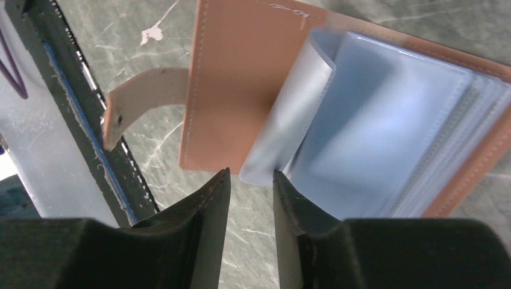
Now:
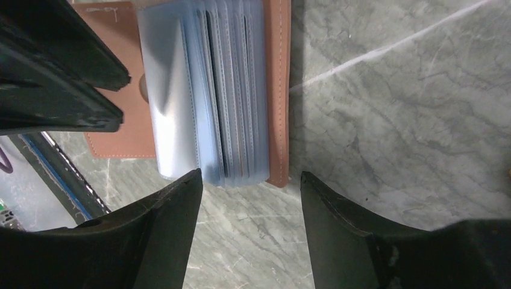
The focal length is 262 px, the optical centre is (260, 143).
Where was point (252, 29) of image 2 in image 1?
[489, 115]
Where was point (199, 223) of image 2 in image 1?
[261, 233]
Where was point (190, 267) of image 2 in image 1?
[226, 262]
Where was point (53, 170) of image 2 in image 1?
[81, 112]
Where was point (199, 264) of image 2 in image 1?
[238, 264]
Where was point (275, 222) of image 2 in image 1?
hidden
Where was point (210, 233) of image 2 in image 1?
[270, 246]
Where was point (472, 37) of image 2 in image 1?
out of view
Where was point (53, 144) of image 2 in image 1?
[95, 88]
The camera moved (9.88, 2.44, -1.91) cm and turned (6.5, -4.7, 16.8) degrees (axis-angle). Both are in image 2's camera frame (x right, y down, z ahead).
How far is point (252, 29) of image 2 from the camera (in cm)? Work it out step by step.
Match in image 1: (489, 115)
Lens distortion: small
With the camera's turn undone = (489, 115) rotated by (-6.5, 4.7, -16.8) degrees = (509, 72)
Parallax in x = 509 − 252 = 257 px
Pixels from centre = 509 − 260 = 249 px
Depth = (focal length × move right − pixels from centre × move ahead) / parallax = (262 × 9.88 − 249 × (-1.91)) / 257 = (2588.56 − (-475.59)) / 257 = 3064.15 / 257 = 11.9 cm
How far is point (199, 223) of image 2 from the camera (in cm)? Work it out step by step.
Match in image 1: (261, 233)
Lens distortion: small
With the camera's turn undone = (261, 233) rotated by (-6.5, 4.7, -16.8) degrees = (315, 261)
Parallax in x = 315 − 199 = 116 px
Pixels from centre = 315 − 260 = 55 px
Depth = (focal length × move right − pixels from centre × move ahead) / parallax = (262 × 9.88 − 55 × (-1.91)) / 116 = (2588.56 − (-105.05)) / 116 = 2693.61 / 116 = 23.2 cm
